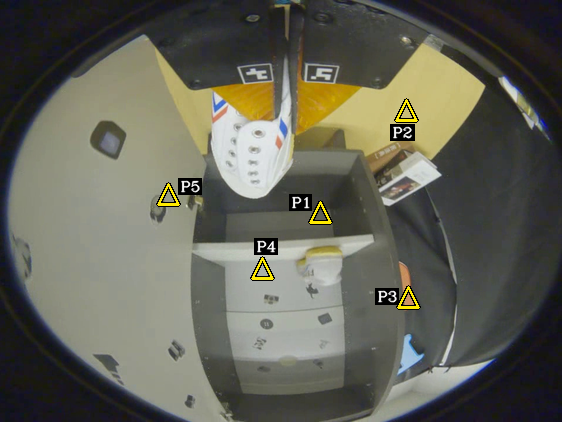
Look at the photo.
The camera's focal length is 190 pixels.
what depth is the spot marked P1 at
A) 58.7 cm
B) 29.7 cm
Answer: A
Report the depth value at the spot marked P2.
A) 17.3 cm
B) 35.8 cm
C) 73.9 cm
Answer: B
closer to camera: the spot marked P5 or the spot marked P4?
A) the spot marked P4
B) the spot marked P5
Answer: B
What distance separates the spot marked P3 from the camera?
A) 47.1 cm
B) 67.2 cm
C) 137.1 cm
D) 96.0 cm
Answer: B
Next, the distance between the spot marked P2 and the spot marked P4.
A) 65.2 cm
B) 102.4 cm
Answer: A
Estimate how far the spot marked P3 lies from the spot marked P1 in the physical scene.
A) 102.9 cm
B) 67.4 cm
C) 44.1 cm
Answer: B
